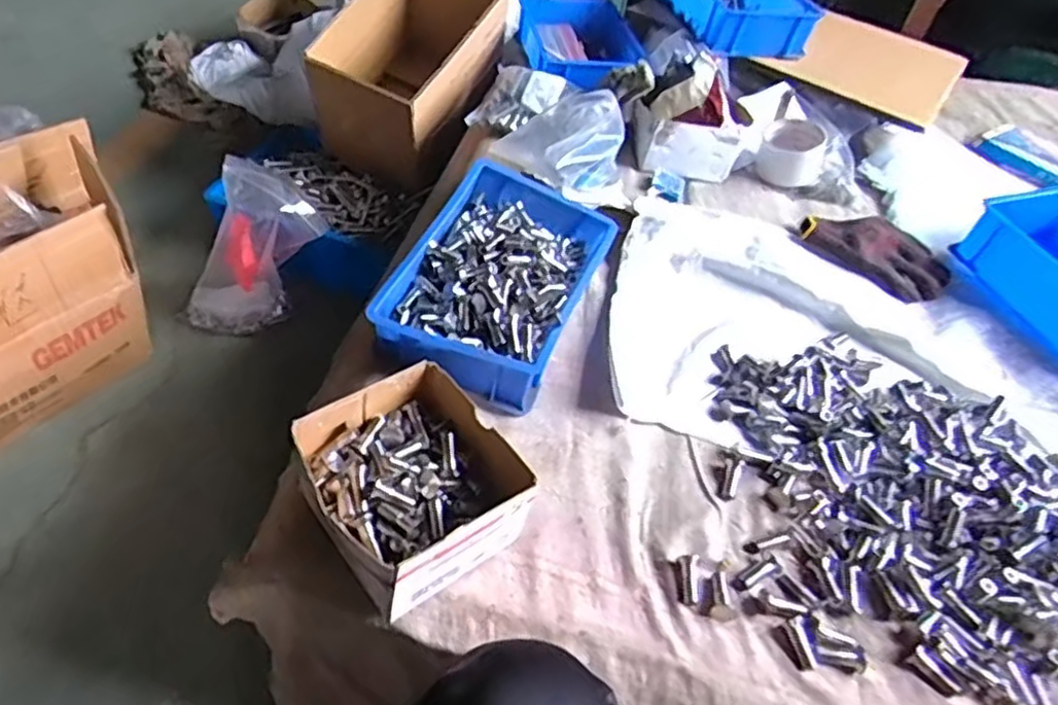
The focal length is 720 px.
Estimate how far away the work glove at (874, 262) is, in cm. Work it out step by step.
Edge pixels: (806, 216), (944, 292)
Actual size ≈ 19.1 cm
Size in pixels = sqrt((944 - 806)^2 + (292 - 216)^2) = 158 px
Distance from the camera = focal length * actual size / size in pixels = 720 * 19.1 / 158 = 87.0 cm
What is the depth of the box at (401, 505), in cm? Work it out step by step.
Edge pixels: (353, 392), (471, 573)
Actual size ≈ 16.9 cm
Size in pixels = sqrt((471 - 353)^2 + (573 - 392)^2) = 216 px
Distance from the camera = focal length * actual size / size in pixels = 720 * 16.9 / 216 = 56.3 cm
